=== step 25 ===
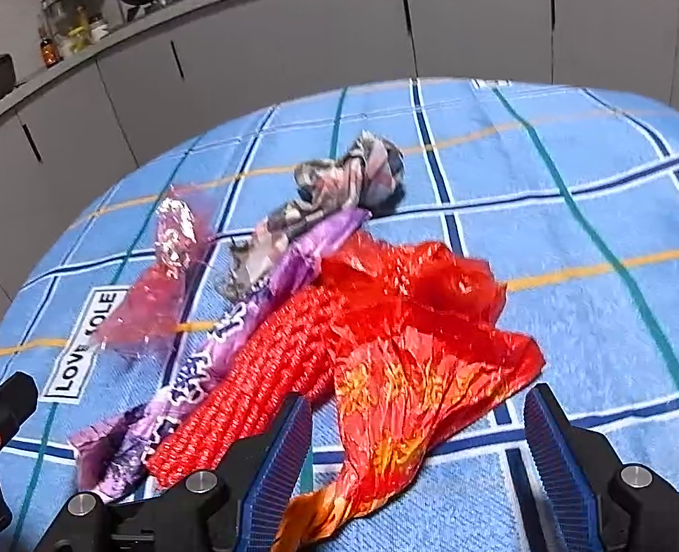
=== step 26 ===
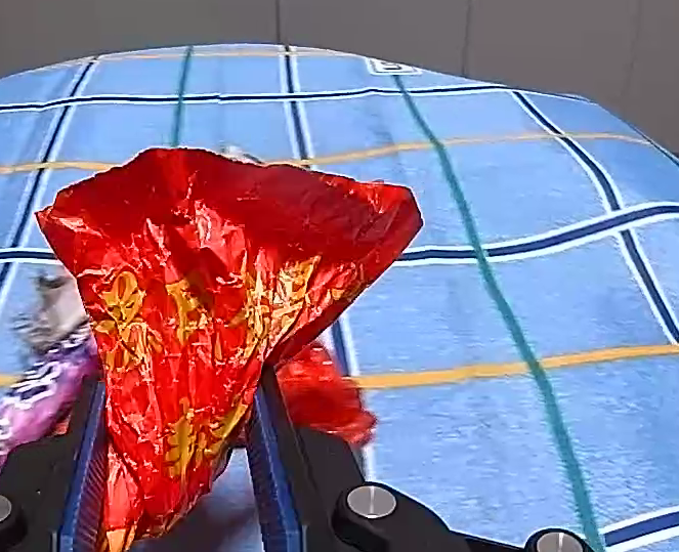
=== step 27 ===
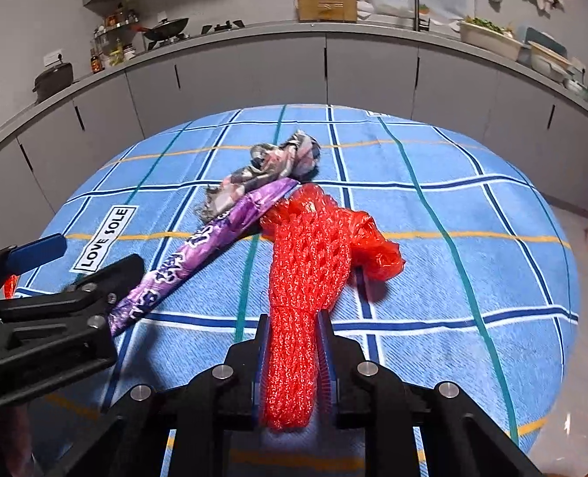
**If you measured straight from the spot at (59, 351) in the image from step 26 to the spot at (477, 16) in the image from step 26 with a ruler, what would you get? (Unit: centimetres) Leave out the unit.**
130.0

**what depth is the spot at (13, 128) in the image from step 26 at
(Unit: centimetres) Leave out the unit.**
36.8

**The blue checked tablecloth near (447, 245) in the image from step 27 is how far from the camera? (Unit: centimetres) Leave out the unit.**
19.0

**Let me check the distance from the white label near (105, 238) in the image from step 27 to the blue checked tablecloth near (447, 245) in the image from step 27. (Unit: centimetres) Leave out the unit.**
30.9

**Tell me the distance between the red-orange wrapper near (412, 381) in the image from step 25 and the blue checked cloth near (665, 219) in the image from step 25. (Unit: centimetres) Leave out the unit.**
18.1

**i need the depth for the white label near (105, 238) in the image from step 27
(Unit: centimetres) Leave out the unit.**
22.2

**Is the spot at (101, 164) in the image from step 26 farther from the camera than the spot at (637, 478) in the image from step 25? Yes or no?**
Yes

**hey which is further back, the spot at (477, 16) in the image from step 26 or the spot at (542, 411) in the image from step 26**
spot at (477, 16) in the image from step 26

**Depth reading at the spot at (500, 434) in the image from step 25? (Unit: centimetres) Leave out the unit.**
14.4

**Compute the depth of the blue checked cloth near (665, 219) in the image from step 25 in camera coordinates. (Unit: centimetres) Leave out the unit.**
19.5

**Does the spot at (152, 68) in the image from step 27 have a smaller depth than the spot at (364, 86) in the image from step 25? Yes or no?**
No

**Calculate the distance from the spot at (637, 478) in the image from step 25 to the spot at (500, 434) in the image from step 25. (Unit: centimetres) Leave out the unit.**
8.5

